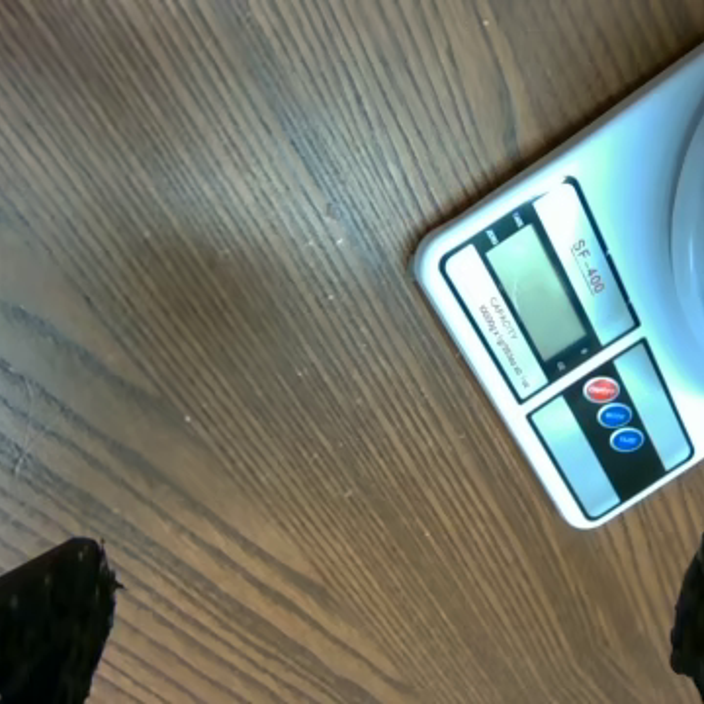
Prompt: If the gripper pushed the display sideways away from itself, which way would the display slide, right or left, from the camera's view? Return JSON.
Response: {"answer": "right"}

Prompt: If an object at the centre and the display were listed from left to right, would the display be listed after or before the centre object? Return JSON.
Response: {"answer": "after"}

